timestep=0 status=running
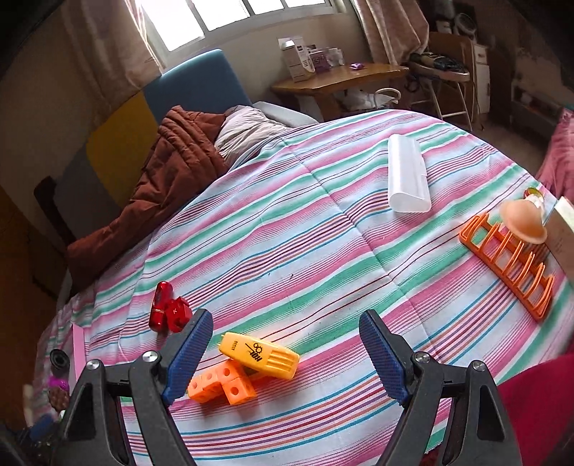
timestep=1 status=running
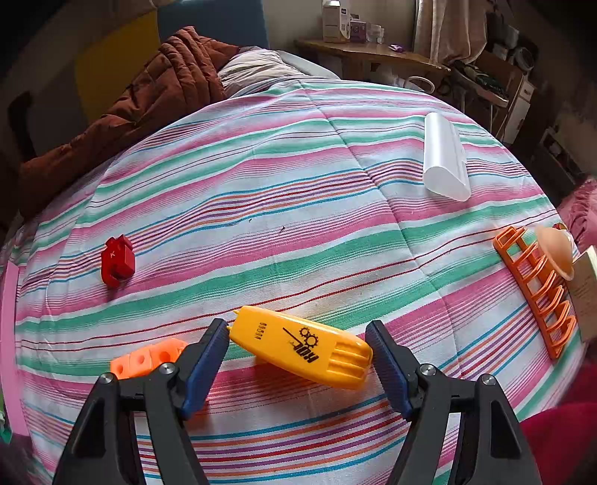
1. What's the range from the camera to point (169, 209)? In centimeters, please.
around 19.0 cm
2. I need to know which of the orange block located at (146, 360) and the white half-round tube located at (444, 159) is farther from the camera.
the white half-round tube
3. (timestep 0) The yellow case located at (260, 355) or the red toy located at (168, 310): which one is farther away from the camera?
the red toy
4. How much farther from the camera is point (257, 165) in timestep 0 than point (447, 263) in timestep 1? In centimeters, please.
26.1 cm
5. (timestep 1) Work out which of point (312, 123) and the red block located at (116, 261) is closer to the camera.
the red block located at (116, 261)
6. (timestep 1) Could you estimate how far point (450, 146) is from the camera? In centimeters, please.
around 18.6 cm
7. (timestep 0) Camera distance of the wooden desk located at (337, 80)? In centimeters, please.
around 63.0 cm
